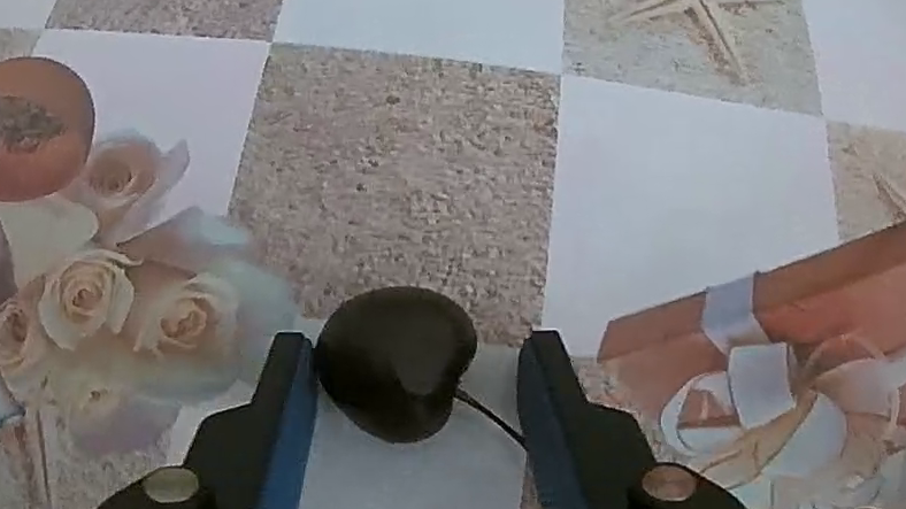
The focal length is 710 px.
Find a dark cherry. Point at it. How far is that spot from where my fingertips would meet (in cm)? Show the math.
Where the fingertips would meet: pixel (415, 367), depth ≈ 12.9 cm
Dark cherry: pixel (400, 377), depth ≈ 11.0 cm
Forward = object depth - fingertip depth = 11.0 - 12.9 = -1.9 cm
Right of the fingertips ≈ -0.3 cm
Down from the fingertips ≈ -0.4 cm
Distance = sqrt(forward^2 + right^2 + down^2) = sqrt((-1.9)^2 + (-0.3)^2 + (-0.4)^2) = 2.0 cm
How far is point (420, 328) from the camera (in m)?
0.114
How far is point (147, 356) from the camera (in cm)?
13.0
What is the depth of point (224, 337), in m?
0.132
